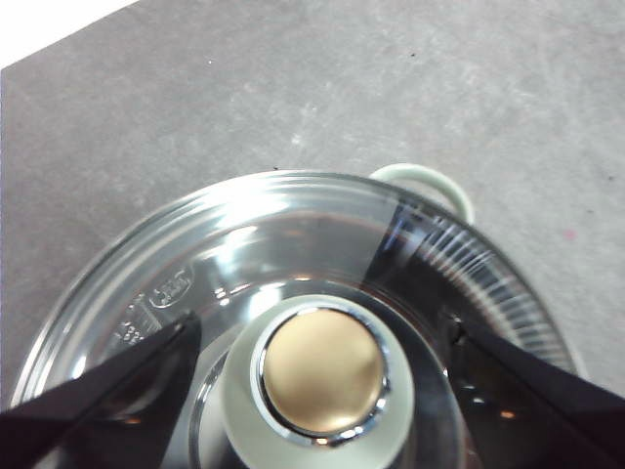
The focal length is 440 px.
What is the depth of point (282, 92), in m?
0.469
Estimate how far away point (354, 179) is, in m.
0.234
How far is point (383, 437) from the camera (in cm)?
14.6
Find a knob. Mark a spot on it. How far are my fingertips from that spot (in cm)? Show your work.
Where the fingertips would meet: pixel (319, 324), depth ≈ 13.3 cm
Knob: pixel (322, 369), depth ≈ 13.9 cm
Forward = object depth − fingertip depth = 13.9 − 13.3 = 0.6 cm
Right of the fingertips ≈ 0.1 cm
Down from the fingertips ≈ 1.5 cm
Distance = √(forward² + right² + down²) = √(0.6² + 0.1² + 1.5²) = 1.6 cm
